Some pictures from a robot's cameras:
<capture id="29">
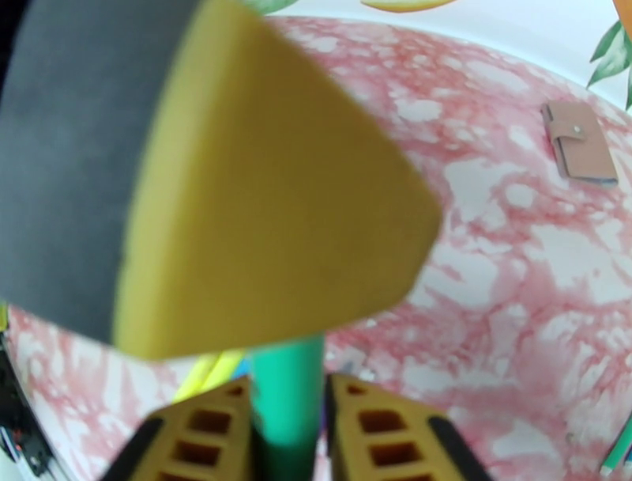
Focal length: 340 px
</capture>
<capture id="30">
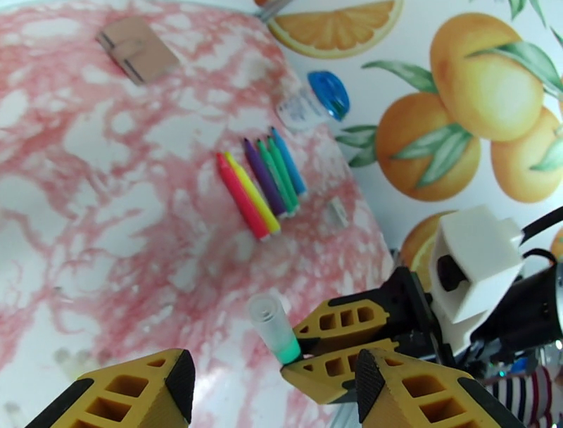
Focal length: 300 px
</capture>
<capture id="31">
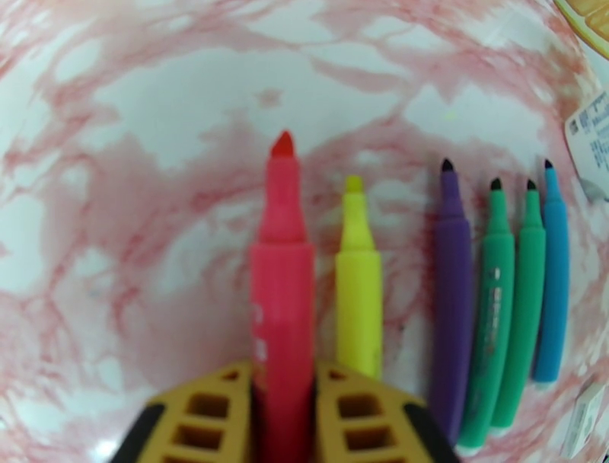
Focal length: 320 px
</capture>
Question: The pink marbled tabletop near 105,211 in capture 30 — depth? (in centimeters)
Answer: 23.7 cm

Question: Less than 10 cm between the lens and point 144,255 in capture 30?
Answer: No

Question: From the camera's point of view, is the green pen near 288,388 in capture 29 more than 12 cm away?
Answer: No

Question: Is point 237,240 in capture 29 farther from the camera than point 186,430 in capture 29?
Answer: No

